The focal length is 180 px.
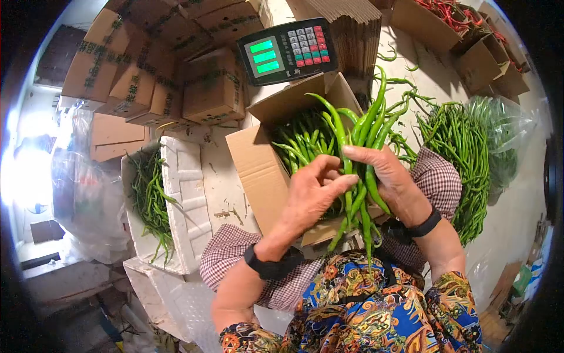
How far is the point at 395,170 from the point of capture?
21.8cm

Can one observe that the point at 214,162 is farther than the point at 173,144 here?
Yes

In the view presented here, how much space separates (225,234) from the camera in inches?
17.37

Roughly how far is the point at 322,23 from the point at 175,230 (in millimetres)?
819

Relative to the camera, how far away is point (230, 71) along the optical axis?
2.031 ft

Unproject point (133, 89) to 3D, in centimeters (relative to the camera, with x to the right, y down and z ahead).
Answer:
(-48.4, -29.2, 37.9)

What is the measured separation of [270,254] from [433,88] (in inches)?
38.05

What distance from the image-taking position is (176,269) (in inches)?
23.90

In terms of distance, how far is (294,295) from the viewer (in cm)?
37.6

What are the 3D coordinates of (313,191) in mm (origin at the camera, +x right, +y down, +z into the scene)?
(42, 17, 247)

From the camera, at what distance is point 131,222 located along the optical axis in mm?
735

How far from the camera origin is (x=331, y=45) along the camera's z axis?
351 mm

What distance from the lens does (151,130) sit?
3.023ft

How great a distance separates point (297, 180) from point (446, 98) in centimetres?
92.3

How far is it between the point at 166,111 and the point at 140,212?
0.511 metres

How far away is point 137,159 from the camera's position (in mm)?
622

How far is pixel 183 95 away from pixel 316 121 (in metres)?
0.556

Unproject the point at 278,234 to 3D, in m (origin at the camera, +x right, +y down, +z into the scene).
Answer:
(-0.006, 0.077, 0.242)

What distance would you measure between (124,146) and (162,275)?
750mm
